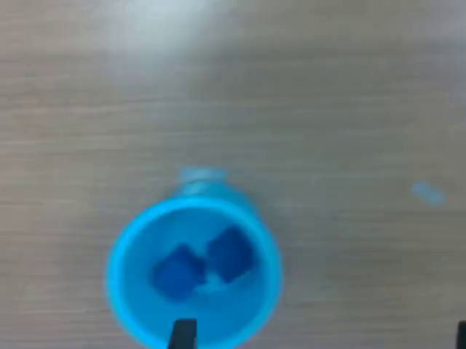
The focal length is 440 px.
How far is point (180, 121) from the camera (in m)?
0.310
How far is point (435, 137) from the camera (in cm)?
30.7
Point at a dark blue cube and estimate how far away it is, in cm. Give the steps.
Position in the image: (230, 254)
Opposite edges: (213, 269), (248, 241)
Apparent size = √((248 − 213)² + (269 − 241)²) = 45 px
True size ≈ 3.1 cm
Distance from the camera = focal length × true size ÷ apparent size = 440 × 3.1 ÷ 45 = 30.3 cm
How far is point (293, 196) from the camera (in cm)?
32.0
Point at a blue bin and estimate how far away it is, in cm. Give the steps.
Position in the image: (230, 312)
Opposite edges: (121, 325), (265, 227)
Apparent size = √((265 − 121)² + (325 − 227)²) = 174 px
True size ≈ 10.5 cm
Distance from the camera = focal length × true size ÷ apparent size = 440 × 10.5 ÷ 174 = 26.6 cm
